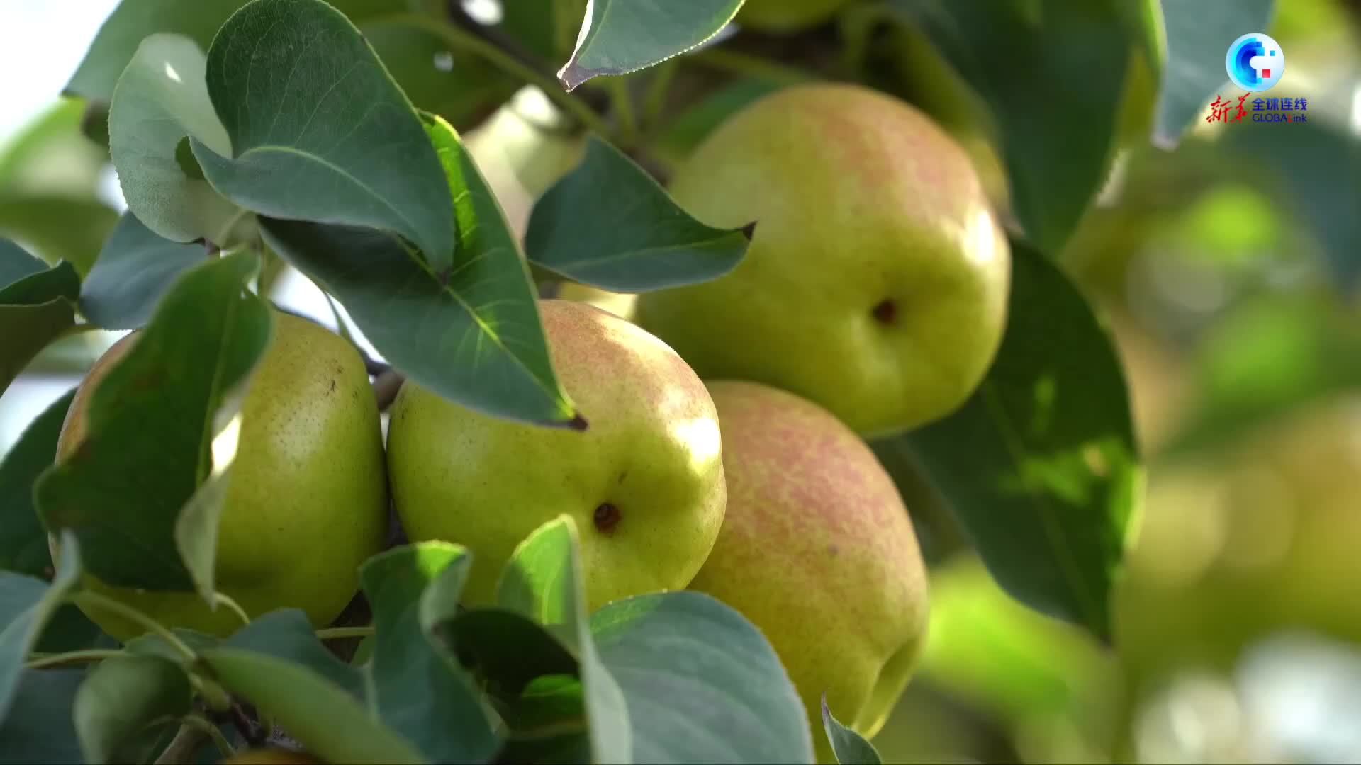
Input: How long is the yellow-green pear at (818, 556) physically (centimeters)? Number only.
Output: 7.1
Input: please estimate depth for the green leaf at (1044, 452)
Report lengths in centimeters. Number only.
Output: 56.0
